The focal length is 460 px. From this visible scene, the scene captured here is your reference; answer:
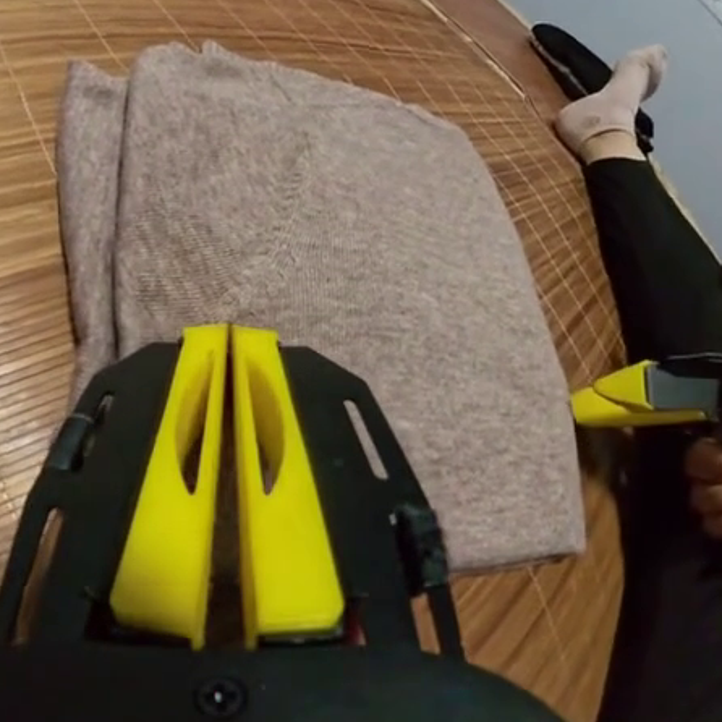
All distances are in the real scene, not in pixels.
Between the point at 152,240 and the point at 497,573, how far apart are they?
0.25 metres

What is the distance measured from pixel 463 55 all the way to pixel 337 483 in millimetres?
733

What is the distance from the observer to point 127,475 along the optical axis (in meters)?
0.07

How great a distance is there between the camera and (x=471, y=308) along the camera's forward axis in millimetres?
283

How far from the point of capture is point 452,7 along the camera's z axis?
76.8cm

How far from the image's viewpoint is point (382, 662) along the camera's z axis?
0.05 m

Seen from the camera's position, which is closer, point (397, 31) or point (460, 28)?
point (397, 31)

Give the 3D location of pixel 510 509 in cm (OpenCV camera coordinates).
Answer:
(8.2, 7.6, 23.5)

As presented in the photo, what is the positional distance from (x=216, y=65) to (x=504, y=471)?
0.30 metres

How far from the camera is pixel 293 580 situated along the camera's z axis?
6.7cm

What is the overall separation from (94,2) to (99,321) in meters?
0.29

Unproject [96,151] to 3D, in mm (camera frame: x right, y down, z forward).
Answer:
(-121, -102, 177)

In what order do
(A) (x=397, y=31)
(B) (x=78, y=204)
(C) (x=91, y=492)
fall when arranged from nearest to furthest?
(C) (x=91, y=492)
(B) (x=78, y=204)
(A) (x=397, y=31)

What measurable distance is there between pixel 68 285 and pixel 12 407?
59 mm

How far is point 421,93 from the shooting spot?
0.45 meters

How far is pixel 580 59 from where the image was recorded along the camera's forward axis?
0.95 m

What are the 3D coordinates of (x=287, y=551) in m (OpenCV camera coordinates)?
(-0.011, 0.031, 0.070)

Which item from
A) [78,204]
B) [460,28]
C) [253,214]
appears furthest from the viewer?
[460,28]

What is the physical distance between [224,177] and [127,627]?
8.19 inches

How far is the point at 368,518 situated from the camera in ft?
0.26

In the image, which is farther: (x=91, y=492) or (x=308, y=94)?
(x=308, y=94)

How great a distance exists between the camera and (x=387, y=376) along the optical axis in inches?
8.76

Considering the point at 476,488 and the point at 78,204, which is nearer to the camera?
the point at 78,204
